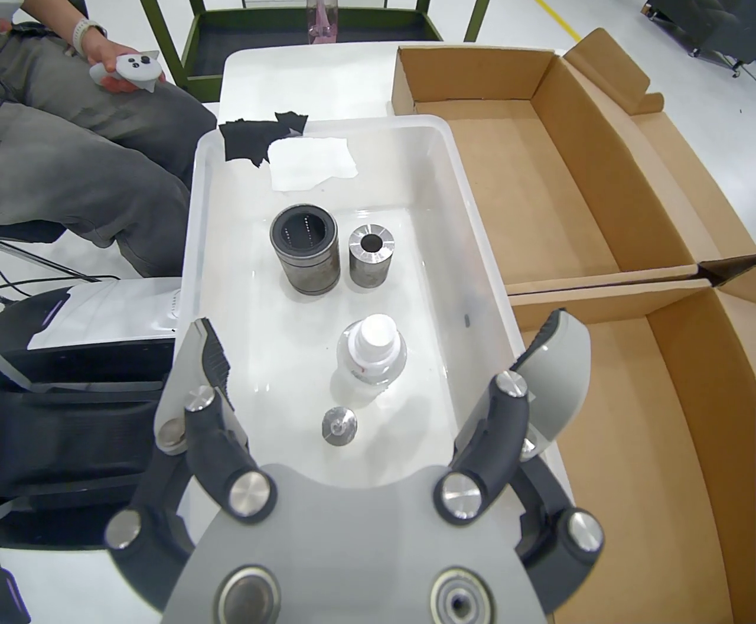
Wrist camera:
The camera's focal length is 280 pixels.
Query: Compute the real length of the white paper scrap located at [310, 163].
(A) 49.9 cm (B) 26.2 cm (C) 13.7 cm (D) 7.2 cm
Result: (D) 7.2 cm
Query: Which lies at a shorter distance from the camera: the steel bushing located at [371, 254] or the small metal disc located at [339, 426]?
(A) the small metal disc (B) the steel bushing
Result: (A) the small metal disc
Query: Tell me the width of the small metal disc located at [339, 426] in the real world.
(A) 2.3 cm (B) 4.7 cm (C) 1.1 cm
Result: (A) 2.3 cm
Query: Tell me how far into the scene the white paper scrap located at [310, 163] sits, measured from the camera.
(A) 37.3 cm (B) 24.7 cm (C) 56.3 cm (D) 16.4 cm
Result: (B) 24.7 cm
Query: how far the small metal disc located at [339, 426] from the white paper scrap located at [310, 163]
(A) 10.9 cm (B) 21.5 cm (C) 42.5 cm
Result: (B) 21.5 cm
